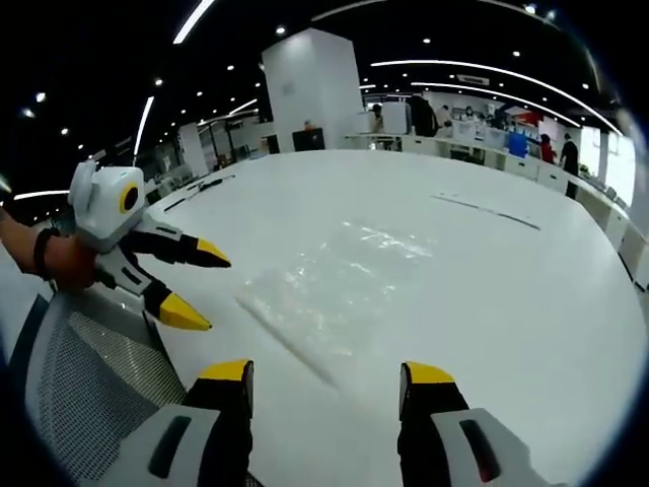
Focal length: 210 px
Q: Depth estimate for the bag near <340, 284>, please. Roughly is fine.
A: Seen from the camera, the bag near <340, 284> lies at a depth of 0.26 m.
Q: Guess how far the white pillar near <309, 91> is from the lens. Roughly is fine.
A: The estimated depth of the white pillar near <309, 91> from the camera is 1.93 m.
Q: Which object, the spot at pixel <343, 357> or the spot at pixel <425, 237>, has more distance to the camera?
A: Between the spot at pixel <425, 237> and the spot at pixel <343, 357>, the one that lies farther from the camera is the spot at pixel <425, 237>.
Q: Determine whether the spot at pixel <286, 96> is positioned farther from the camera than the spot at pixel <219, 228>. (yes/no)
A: yes
